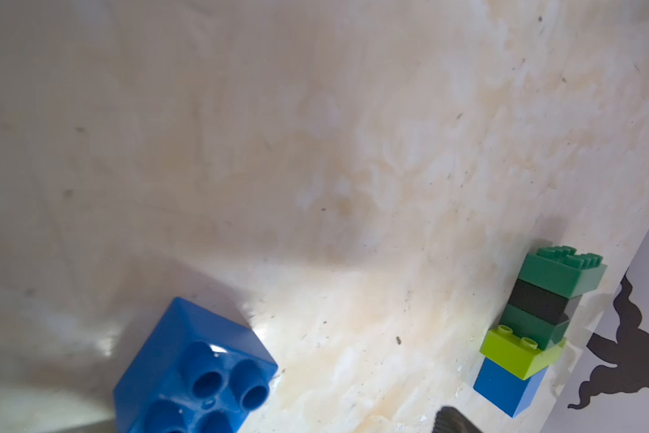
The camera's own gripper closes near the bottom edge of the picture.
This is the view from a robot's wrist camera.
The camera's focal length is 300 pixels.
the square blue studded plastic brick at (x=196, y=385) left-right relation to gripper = left
